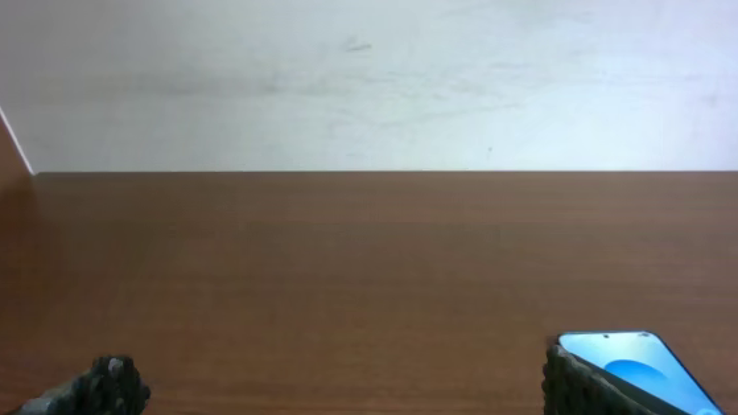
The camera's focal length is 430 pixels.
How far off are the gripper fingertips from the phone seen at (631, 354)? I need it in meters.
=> 0.297 meters.
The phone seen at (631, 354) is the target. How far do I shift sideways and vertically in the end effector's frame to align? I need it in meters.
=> 0.204 meters right and 0.144 meters down.
